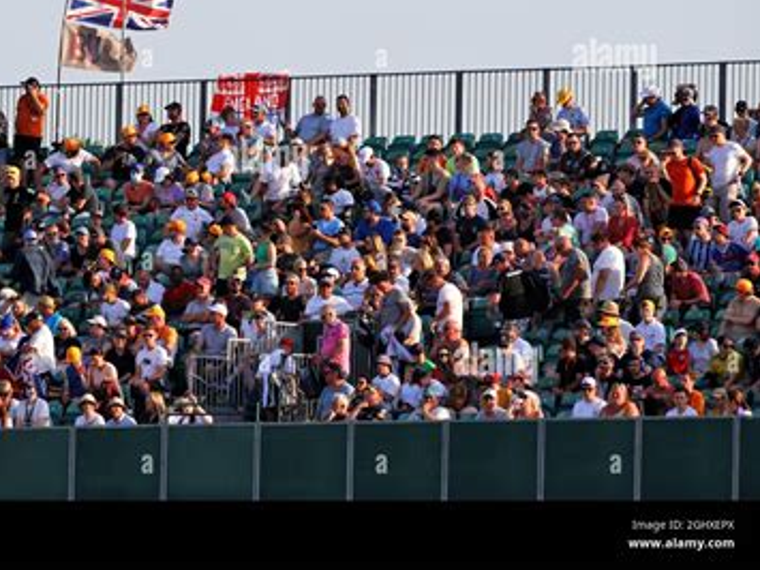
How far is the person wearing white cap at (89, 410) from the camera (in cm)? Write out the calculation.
Edges: (89, 393), (89, 427)
Physical size ≈ 33.3 cm
Apparent size = 427 - 393 = 34 px
Focal length ≈ 3730 px
Distance = focal length · physical size / apparent size = 3730 · 33.3 / 34 = 3653.2 cm
